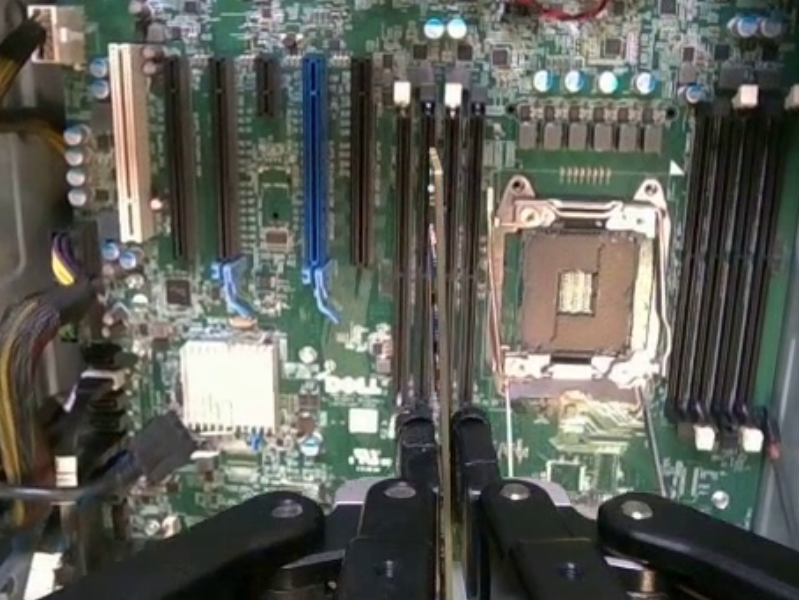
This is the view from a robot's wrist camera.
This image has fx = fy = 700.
The breadth of the CPU socket is about 7.5 cm.
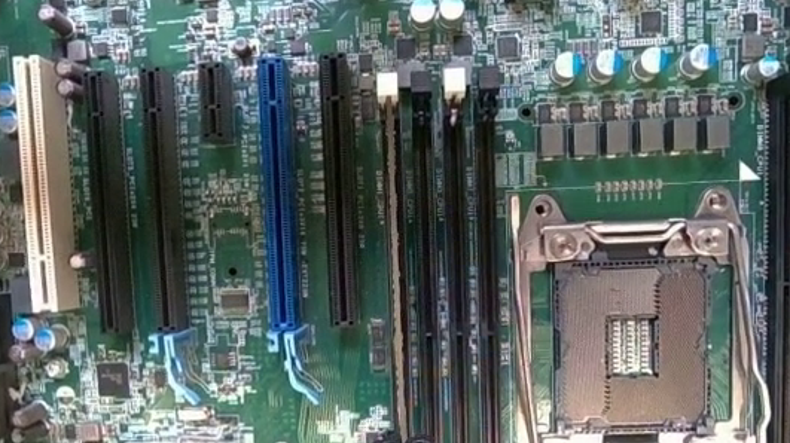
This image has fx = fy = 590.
The breadth of the chip socket is about 4.9 cm.
